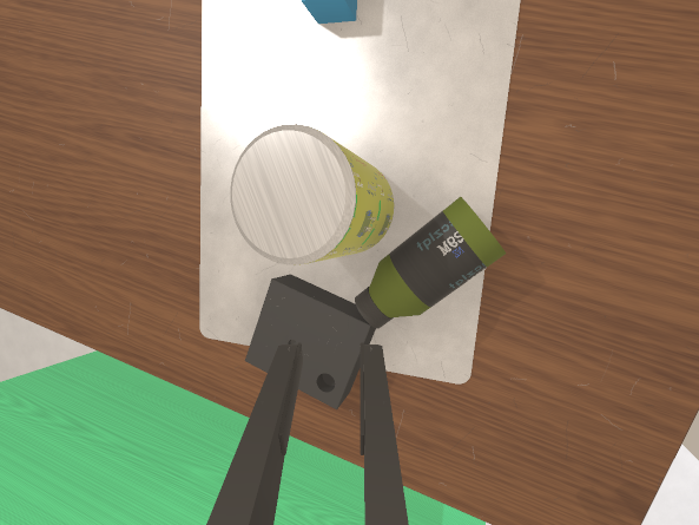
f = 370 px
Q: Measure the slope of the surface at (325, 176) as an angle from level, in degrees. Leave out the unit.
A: 0
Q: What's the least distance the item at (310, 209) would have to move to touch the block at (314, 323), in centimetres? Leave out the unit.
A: 3
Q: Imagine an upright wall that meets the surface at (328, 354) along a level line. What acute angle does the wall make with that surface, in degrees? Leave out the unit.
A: 90
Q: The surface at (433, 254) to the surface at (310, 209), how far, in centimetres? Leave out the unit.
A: 9
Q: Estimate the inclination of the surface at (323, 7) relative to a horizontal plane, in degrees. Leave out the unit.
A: 90
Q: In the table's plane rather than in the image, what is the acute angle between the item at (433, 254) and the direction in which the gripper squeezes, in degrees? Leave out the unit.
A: 39
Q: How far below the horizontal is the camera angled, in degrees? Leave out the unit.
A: 71
